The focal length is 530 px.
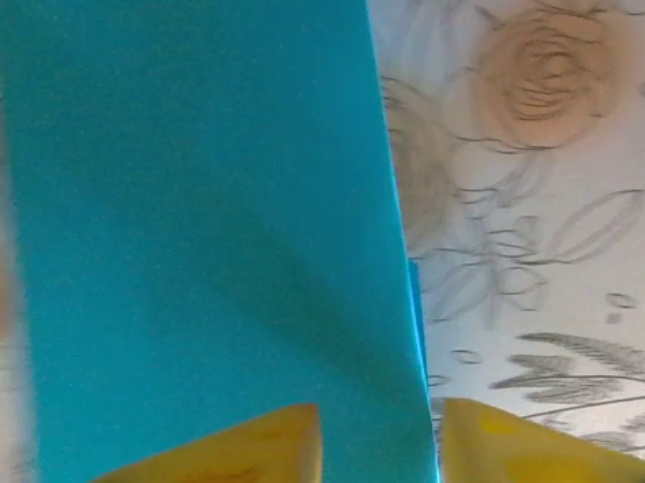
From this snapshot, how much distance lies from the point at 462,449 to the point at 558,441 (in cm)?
1.3

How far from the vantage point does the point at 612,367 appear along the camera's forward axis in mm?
104

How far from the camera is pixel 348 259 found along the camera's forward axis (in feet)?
0.394

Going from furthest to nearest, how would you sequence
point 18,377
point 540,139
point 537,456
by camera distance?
1. point 18,377
2. point 540,139
3. point 537,456

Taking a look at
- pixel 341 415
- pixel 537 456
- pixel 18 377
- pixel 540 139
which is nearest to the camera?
pixel 537 456

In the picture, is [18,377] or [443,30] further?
[18,377]

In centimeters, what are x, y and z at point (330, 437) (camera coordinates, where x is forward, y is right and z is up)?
(13.0, 0.2, -4.8)

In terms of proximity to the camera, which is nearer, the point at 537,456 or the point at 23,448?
the point at 537,456

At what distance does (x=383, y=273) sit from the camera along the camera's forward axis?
118 millimetres

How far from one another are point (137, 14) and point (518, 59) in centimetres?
8.9

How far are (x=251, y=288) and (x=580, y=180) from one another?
7.8 centimetres

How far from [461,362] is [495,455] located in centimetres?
4.9

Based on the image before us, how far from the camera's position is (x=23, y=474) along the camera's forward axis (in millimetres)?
198

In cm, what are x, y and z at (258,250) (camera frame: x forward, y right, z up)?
(12.8, -1.5, -0.2)

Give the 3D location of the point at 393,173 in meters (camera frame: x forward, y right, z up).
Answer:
(0.114, 0.015, 0.015)

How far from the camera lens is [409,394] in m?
0.120

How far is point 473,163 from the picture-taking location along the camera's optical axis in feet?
0.351

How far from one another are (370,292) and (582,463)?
0.197ft

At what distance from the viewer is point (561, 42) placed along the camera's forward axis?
3.74 inches

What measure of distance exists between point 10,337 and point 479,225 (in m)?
0.158

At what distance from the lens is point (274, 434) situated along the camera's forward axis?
8.0 cm

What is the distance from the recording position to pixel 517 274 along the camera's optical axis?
108 mm
